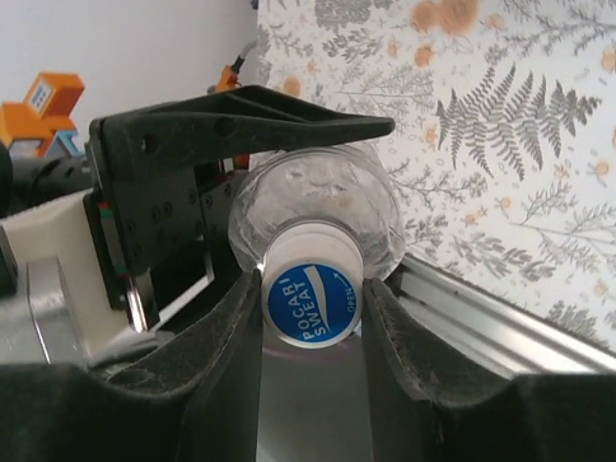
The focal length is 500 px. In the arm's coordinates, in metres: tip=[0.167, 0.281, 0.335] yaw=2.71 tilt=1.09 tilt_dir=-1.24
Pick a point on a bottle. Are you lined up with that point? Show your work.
Bottle: pixel (316, 222)
Where the gripper would land, going straight down: (314, 283)
Gap right in the picture ≈ -0.007 m
Gap up in the picture ≈ 0.017 m
Picture right, in the arm's axes = (cos(yaw), sin(yaw)) = (cos(2.71), sin(2.71)) = (-0.908, 0.418)
Picture up, in the arm's axes = (-sin(yaw), cos(yaw)) = (-0.418, -0.908)
Move = gap right × picture right + gap up × picture up = -0.007 × (-0.908, 0.418) + 0.017 × (-0.418, -0.908) = (-0.001, -0.018) m
New position = tip + move = (0.167, 0.281) + (-0.001, -0.018) = (0.166, 0.263) m
Distance to move = √((-0.001)² + (-0.018)²) = 0.018 m
Lined up (within 0.02 m)? 0.018 < 0.02, so yes
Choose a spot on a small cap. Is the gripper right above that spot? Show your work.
Small cap: pixel (313, 260)
Where the gripper would land, going straight down: (314, 283)
Gap right in the picture ≈ 0.011 m
Gap up in the picture ≈ 0.010 m
Picture right, in the arm's axes = (cos(yaw), sin(yaw)) = (cos(2.71), sin(2.71)) = (-0.908, 0.418)
Picture up, in the arm's axes = (-sin(yaw), cos(yaw)) = (-0.418, -0.908)
Move = gap right × picture right + gap up × picture up = 0.011 × (-0.908, 0.418) + 0.010 × (-0.418, -0.908) = (-0.014, -0.004) m
New position = tip + move = (0.167, 0.281) + (-0.014, -0.004) = (0.153, 0.277) m
Distance to move = √((-0.014)² + (-0.004)²) = 0.015 m
Lined up (within 0.02 m)? 0.015 < 0.02, so yes
